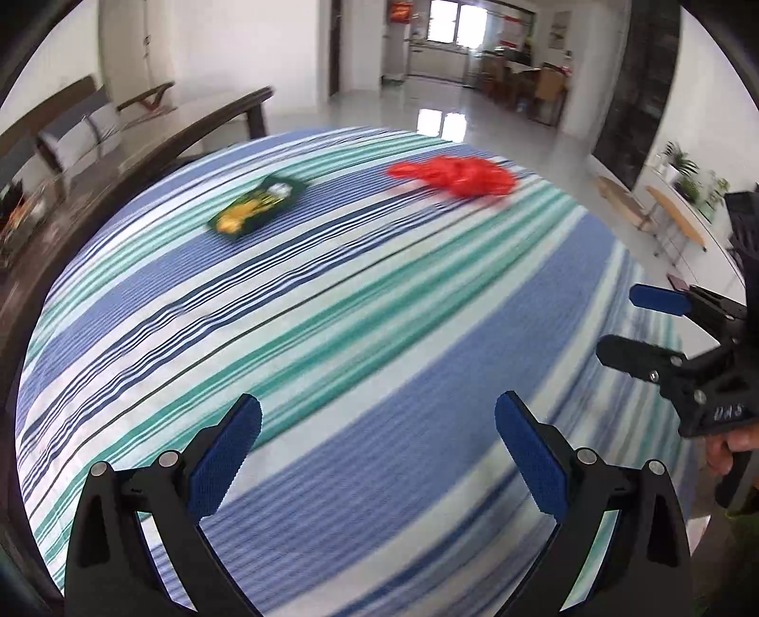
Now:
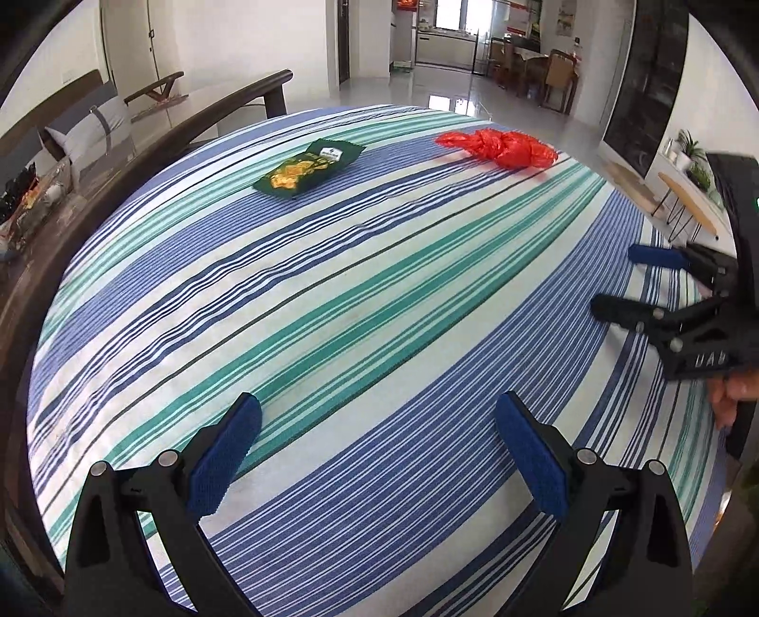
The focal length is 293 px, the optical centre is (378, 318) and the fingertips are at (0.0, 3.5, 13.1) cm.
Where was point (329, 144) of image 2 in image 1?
[280, 180]
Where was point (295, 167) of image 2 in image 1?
[242, 208]
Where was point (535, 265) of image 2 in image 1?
[480, 298]
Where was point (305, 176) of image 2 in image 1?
[251, 217]
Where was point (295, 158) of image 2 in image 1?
[245, 197]
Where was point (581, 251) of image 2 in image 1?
[540, 277]
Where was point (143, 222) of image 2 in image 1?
[113, 256]
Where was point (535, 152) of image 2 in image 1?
[493, 179]
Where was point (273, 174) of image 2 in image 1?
[221, 216]
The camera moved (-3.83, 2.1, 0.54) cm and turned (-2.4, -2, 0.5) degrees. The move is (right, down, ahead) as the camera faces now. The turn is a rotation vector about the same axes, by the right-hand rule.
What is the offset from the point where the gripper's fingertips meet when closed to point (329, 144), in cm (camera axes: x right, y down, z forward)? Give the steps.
In image 1: (280, 180)
Lens distortion: too large to triangulate
Estimated depth ≈ 22.3 cm
Right of the camera ≈ -4.3 cm
Down from the camera ≈ -15.4 cm
Offset = (right, down, depth) − fingertips = (-4.3, -15.4, 22.3) − (0.0, 3.5, 13.1) = (-4.3, -18.9, 9.2) cm
If I closed now, would that point be between the fingertips? no
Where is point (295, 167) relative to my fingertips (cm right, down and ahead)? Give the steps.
In image 1: (242, 208)
Lens distortion: too large to triangulate
Estimated depth ≈ 19.9 cm
Right of the camera ≈ -6.4 cm
Down from the camera ≈ -11.7 cm
Offset = (right, down, depth) − fingertips = (-6.4, -11.7, 19.9) − (0.0, 3.5, 13.1) = (-6.4, -15.2, 6.8) cm
If I closed now, would that point be between the fingertips? no
